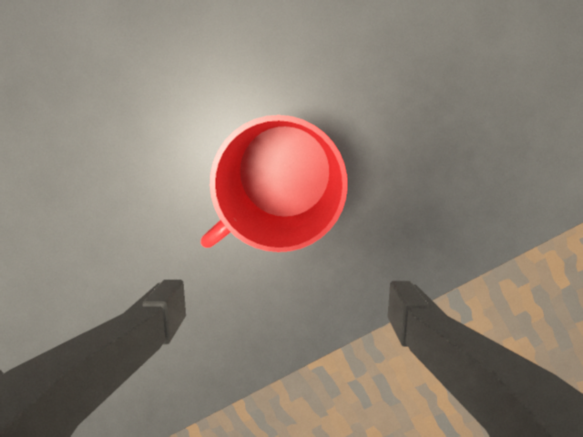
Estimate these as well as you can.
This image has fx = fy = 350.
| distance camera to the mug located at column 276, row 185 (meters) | 0.32 |
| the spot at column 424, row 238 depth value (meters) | 0.34 |
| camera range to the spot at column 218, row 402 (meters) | 0.38 |
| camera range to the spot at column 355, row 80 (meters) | 0.31 |
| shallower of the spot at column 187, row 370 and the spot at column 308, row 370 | spot at column 187, row 370 |
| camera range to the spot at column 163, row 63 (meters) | 0.31 |
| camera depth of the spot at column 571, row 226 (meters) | 0.33 |
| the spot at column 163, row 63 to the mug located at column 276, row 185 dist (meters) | 0.15 |
